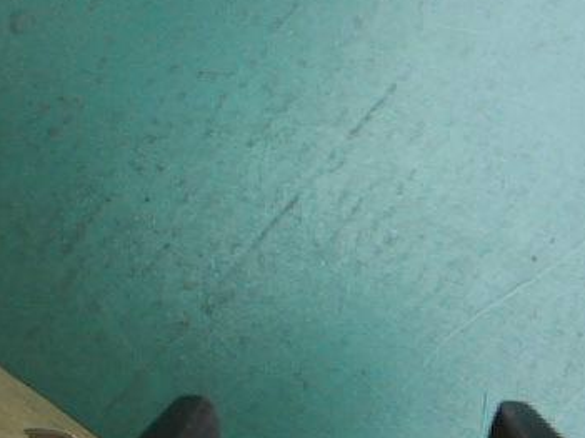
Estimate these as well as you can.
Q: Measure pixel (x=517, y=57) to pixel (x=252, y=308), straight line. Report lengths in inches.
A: 5.1 in
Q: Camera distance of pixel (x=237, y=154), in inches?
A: 11.6 in
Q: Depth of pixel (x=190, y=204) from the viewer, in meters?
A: 0.293 m
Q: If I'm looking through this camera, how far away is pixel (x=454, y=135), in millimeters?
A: 292 mm
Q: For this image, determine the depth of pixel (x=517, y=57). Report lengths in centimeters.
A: 29.3 cm
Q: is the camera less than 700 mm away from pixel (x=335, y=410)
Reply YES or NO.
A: YES
